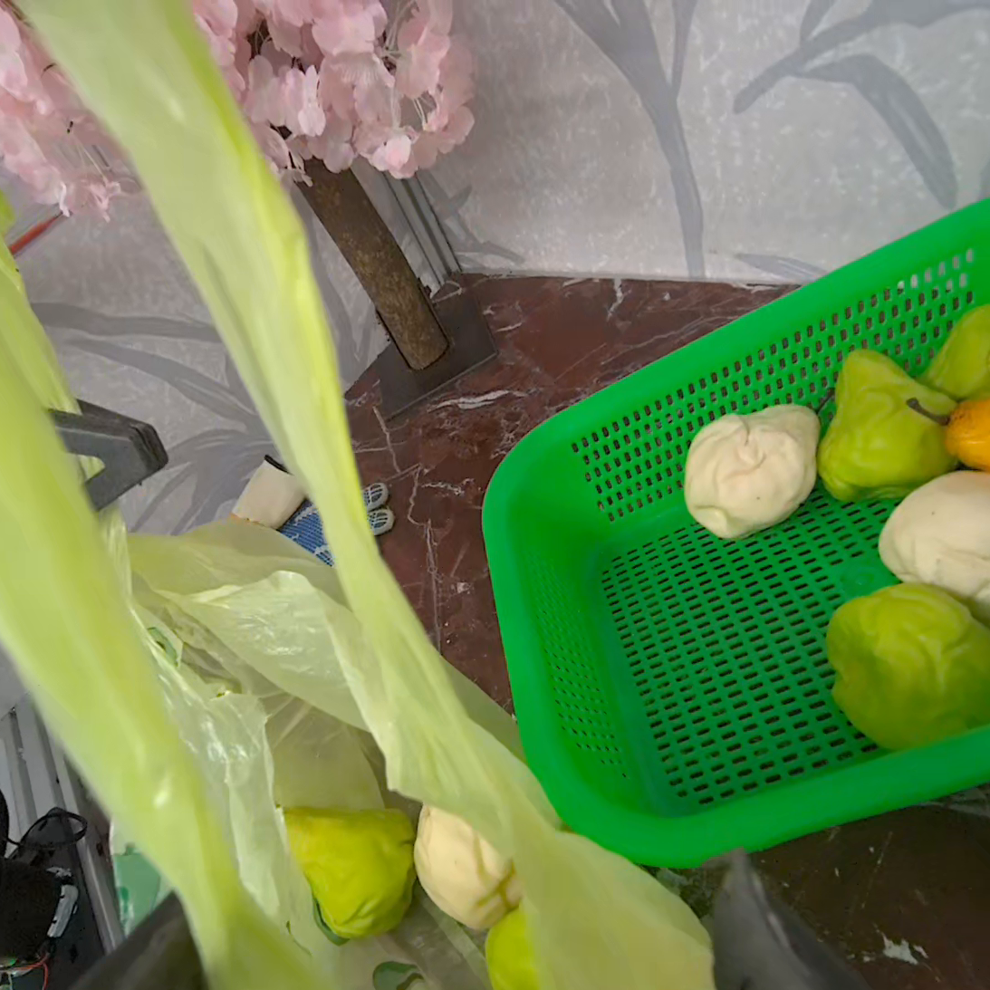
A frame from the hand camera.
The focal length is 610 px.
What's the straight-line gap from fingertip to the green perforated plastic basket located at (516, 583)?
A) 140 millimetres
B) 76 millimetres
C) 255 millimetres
C)
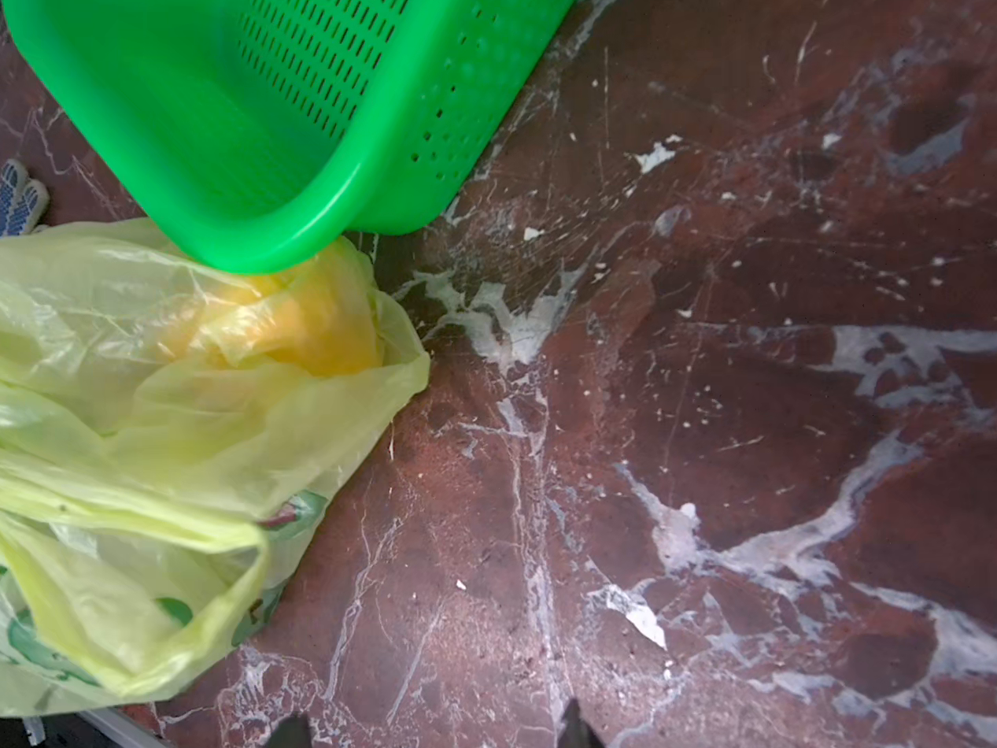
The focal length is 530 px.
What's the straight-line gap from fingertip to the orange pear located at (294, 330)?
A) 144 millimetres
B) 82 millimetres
A)
